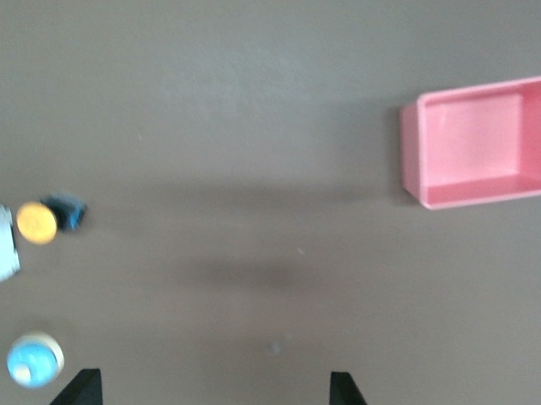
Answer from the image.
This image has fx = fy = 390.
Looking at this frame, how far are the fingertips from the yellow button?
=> about 30.7 cm
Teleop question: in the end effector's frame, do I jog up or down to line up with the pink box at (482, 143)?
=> up
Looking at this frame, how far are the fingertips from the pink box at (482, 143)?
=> about 41.6 cm
